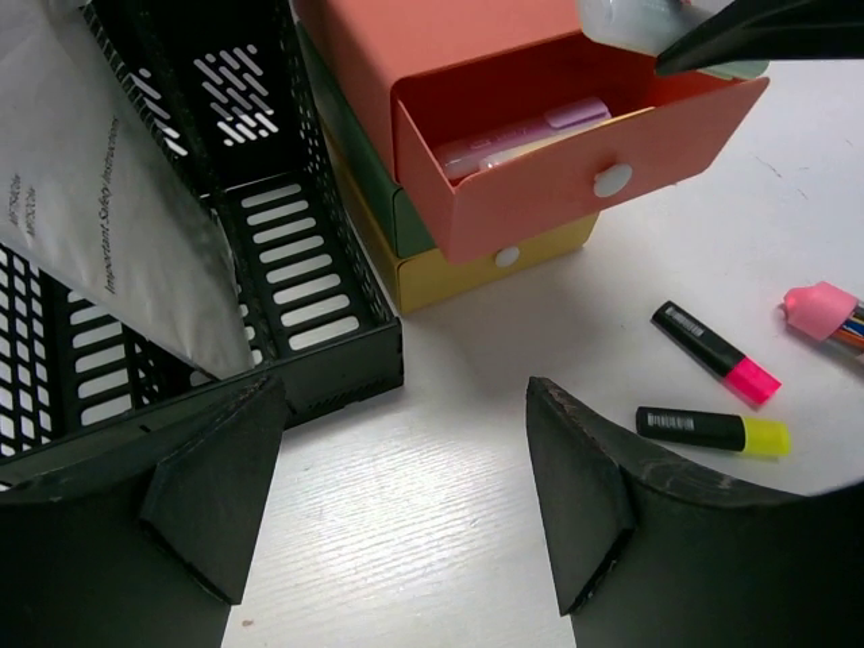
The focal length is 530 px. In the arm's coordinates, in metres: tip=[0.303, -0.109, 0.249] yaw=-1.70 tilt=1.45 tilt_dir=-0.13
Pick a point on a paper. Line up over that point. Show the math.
Paper: pixel (110, 218)
Spot straight below the gripper: (403, 548)
Gap right in the image ≈ -0.164 m
Gap up in the image ≈ 0.138 m
Image right, in the arm's axes = (cos(yaw), sin(yaw)) = (cos(-1.70), sin(-1.70)) = (-0.129, -0.992)
Image up, in the arm's axes = (-sin(yaw), cos(yaw)) = (0.992, -0.129)
Move = gap right * image right + gap up * image up = -0.164 * (-0.129, -0.992) + 0.138 * (0.992, -0.129) = (0.158, 0.145) m
Goal = tip + move = (0.303, -0.109) + (0.158, 0.145) = (0.461, 0.036) m
Length of the move = sqrt(0.158^2 + 0.145^2) = 0.214 m
Already lined up (within 0.02 m)? 0.214 >= 0.02, so no
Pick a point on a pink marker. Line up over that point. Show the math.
Pink marker: pixel (716, 354)
Spot straight below the gripper: (403, 548)
Gap right in the image ≈ 0.242 m
Gap up in the image ≈ 0.142 m
Image right, in the arm's axes = (cos(yaw), sin(yaw)) = (cos(-1.70), sin(-1.70)) = (-0.129, -0.992)
Image up, in the arm's axes = (-sin(yaw), cos(yaw)) = (0.992, -0.129)
Move = gap right * image right + gap up * image up = 0.242 * (-0.129, -0.992) + 0.142 * (0.992, -0.129) = (0.110, -0.258) m
Goal = tip + move = (0.303, -0.109) + (0.110, -0.258) = (0.413, -0.367) m
Length of the move = sqrt(0.110^2 + (-0.258)^2) = 0.280 m
Already lined up (within 0.02 m)? 0.280 >= 0.02, so no
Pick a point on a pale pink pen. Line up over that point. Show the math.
Pale pink pen: pixel (527, 135)
Spot straight below the gripper: (403, 548)
Gap right in the image ≈ 0.068 m
Gap up in the image ≈ 0.204 m
Image right, in the arm's axes = (cos(yaw), sin(yaw)) = (cos(-1.70), sin(-1.70)) = (-0.129, -0.992)
Image up, in the arm's axes = (-sin(yaw), cos(yaw)) = (0.992, -0.129)
Move = gap right * image right + gap up * image up = 0.068 * (-0.129, -0.992) + 0.204 * (0.992, -0.129) = (0.194, -0.094) m
Goal = tip + move = (0.303, -0.109) + (0.194, -0.094) = (0.497, -0.203) m
Length of the move = sqrt(0.194^2 + (-0.094)^2) = 0.216 m
Already lined up (within 0.02 m)? 0.216 >= 0.02, so no
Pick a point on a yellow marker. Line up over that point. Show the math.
Yellow marker: pixel (709, 429)
Spot straight below the gripper: (403, 548)
Gap right in the image ≈ 0.220 m
Gap up in the image ≈ 0.080 m
Image right, in the arm's axes = (cos(yaw), sin(yaw)) = (cos(-1.70), sin(-1.70)) = (-0.129, -0.992)
Image up, in the arm's axes = (-sin(yaw), cos(yaw)) = (0.992, -0.129)
Move = gap right * image right + gap up * image up = 0.220 * (-0.129, -0.992) + 0.080 * (0.992, -0.129) = (0.051, -0.229) m
Goal = tip + move = (0.303, -0.109) + (0.051, -0.229) = (0.354, -0.338) m
Length of the move = sqrt(0.051^2 + (-0.229)^2) = 0.235 m
Already lined up (within 0.02 m)? 0.235 >= 0.02, so no
